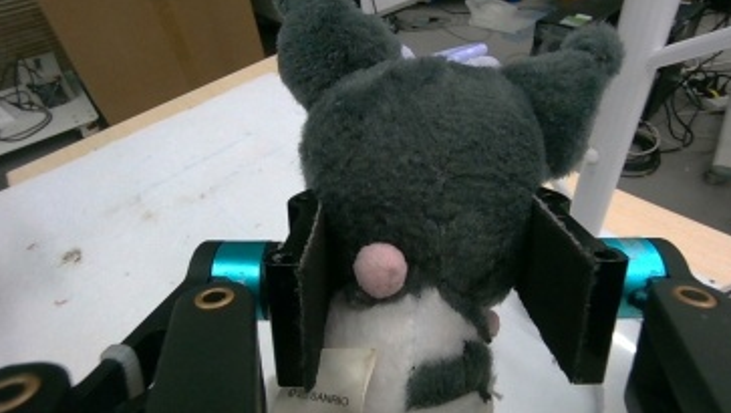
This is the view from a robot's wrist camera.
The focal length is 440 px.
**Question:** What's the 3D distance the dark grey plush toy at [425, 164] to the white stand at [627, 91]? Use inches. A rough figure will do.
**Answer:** ~6in

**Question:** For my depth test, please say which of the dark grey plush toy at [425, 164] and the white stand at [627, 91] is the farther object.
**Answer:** the white stand

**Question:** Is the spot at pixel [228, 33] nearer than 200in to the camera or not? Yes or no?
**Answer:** yes

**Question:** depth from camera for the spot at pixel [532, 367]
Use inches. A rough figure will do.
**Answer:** ~11in

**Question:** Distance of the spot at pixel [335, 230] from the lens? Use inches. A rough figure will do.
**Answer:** ~4in

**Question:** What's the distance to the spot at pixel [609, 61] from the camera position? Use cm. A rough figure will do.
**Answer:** ~10cm

